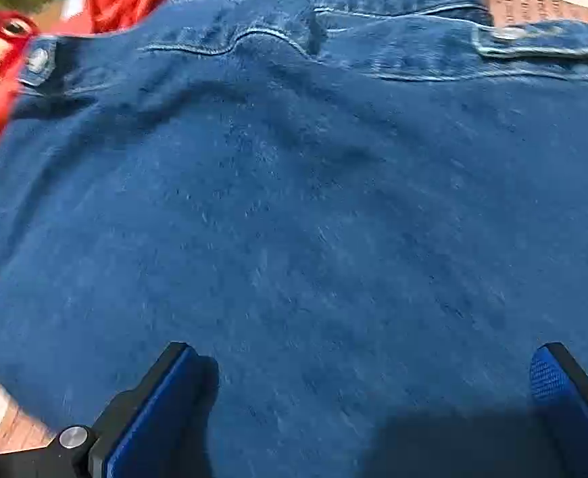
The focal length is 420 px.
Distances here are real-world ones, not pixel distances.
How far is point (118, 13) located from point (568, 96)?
370 millimetres

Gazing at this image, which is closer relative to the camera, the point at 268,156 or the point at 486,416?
the point at 486,416

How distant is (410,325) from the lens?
112 millimetres

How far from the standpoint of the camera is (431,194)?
0.422 feet

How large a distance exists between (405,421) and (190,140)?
12.9 centimetres

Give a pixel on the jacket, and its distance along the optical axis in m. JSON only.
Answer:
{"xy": [375, 208], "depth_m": 0.131}

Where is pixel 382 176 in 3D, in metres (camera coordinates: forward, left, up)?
(0.134, -0.029, 0.021)

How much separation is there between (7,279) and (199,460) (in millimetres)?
134

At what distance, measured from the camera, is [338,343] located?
11.3cm

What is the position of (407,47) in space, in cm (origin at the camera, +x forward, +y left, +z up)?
(15.3, -4.4, 7.8)

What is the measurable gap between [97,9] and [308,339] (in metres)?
0.375

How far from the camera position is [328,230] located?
0.433ft

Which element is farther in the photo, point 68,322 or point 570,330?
point 68,322

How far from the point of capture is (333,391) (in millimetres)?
107

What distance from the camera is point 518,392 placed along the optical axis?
0.094 meters

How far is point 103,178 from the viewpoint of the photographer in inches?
6.93

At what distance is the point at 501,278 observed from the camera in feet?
0.368

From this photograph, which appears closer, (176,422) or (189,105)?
(176,422)
